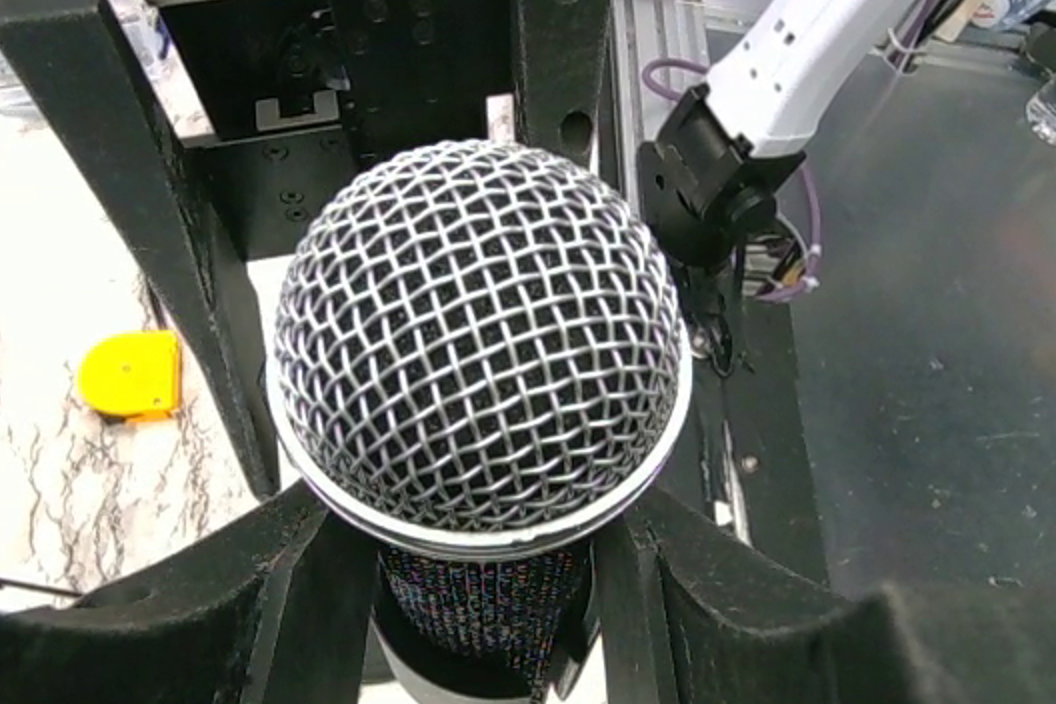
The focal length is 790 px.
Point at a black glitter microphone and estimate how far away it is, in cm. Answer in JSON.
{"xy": [481, 397], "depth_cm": 9.0}
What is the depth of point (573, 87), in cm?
17.5
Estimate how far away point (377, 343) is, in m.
0.092
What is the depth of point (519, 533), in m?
0.097
